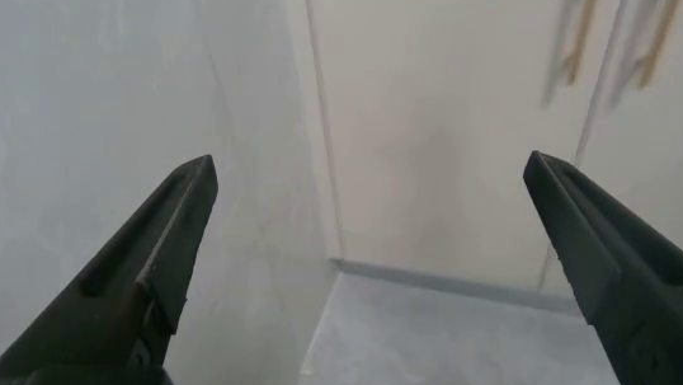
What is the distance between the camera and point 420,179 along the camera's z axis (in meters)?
0.749

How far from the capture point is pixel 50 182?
341mm

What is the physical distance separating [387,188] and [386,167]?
50 millimetres

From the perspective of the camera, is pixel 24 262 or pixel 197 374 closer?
pixel 24 262

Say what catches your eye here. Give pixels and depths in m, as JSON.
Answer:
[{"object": "cabinet doors", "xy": [447, 118], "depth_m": 0.659}]

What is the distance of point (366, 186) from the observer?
0.800 metres

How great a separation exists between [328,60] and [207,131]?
251mm

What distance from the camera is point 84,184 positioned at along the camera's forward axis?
1.209 feet

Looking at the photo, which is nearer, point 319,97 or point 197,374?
point 197,374

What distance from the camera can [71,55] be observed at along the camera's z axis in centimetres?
34.2

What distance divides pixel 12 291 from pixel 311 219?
1.734 feet

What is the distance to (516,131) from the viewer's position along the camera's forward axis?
63.7cm

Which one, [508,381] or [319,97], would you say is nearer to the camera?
[319,97]

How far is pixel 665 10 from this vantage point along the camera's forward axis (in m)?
0.485

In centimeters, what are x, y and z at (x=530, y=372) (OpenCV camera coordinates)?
(37.4, 35.8, 81.9)

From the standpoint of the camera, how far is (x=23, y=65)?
309 mm

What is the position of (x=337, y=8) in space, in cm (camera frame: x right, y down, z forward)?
(-0.6, -27.2, 60.9)

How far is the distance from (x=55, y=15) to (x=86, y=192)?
0.148m
